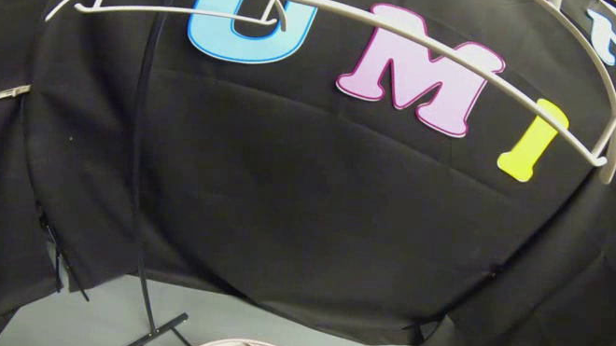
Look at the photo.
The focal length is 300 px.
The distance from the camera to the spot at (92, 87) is 56.0 cm.
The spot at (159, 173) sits 64.6 cm from the camera.
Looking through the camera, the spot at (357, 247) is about 70.7 cm away.
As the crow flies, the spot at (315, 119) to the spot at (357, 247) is 36.5 cm.
